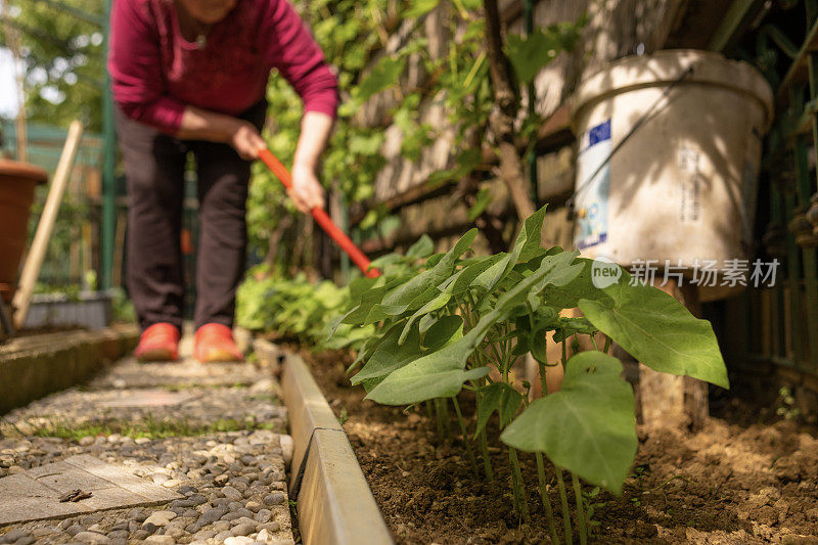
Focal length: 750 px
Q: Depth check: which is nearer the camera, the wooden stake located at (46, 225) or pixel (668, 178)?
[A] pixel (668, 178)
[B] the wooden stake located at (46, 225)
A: A
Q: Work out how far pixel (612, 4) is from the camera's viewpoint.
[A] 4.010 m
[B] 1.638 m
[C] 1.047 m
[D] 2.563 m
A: B
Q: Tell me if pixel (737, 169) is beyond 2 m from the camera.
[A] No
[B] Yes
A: A
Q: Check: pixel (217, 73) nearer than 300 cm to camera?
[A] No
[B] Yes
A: B
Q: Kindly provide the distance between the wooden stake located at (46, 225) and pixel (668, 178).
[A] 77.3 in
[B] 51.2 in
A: A
